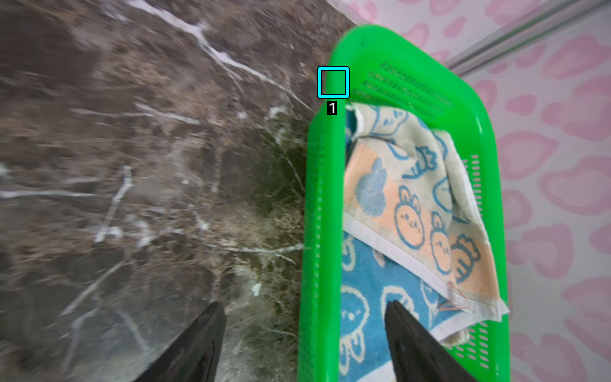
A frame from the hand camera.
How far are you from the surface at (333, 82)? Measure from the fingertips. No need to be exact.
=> 14 cm
